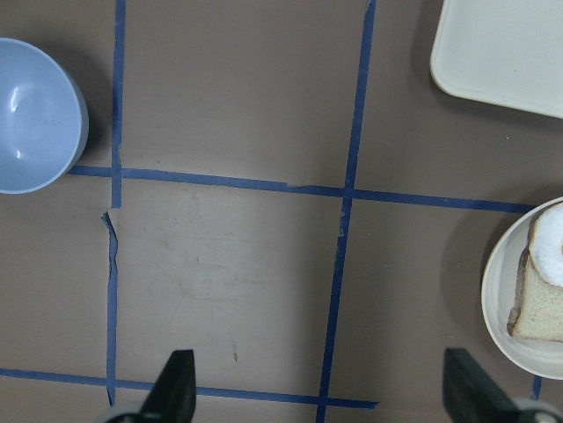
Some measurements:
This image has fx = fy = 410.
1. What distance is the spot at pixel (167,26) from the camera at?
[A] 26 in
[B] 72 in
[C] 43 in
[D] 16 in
[D] 16 in
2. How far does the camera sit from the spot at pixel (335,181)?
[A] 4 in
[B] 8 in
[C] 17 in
[C] 17 in
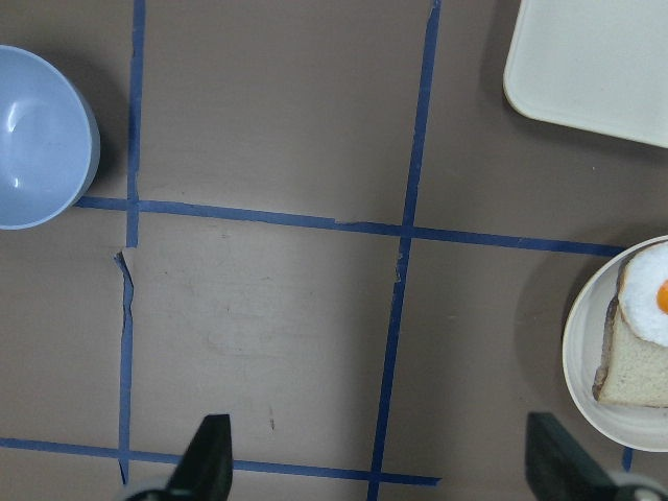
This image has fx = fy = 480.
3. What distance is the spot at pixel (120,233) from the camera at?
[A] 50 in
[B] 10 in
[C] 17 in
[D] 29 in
[C] 17 in
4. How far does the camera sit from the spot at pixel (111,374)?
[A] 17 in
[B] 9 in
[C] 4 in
[A] 17 in
